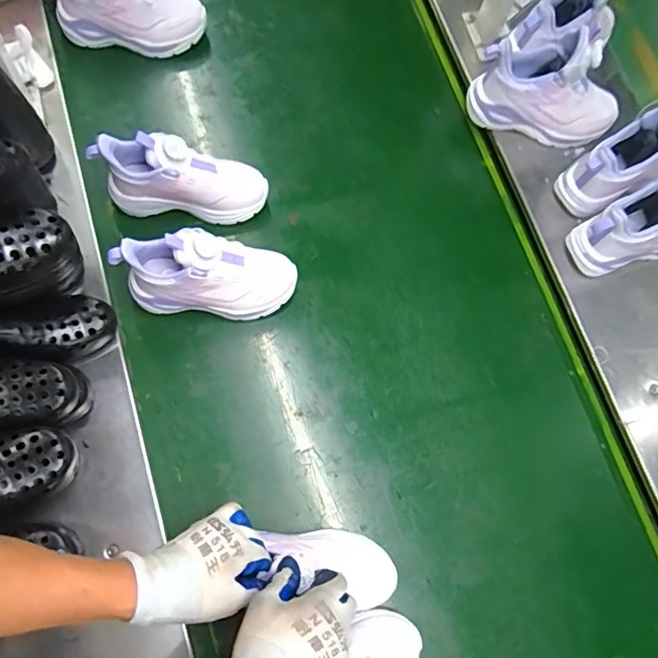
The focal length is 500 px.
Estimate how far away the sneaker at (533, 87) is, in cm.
67.1
